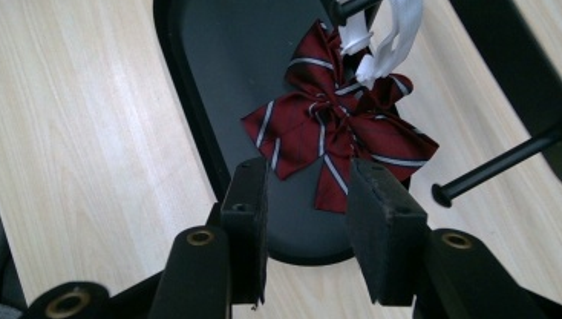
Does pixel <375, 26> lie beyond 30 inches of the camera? no
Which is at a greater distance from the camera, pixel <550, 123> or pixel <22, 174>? pixel <22, 174>
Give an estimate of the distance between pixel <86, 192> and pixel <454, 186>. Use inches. 11.6 inches
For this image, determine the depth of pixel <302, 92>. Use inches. 10.6 inches
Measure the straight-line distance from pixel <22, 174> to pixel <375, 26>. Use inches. 13.5 inches
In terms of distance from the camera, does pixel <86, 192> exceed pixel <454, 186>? yes
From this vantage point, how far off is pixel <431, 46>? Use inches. 11.4 inches
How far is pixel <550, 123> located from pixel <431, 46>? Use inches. 8.3 inches
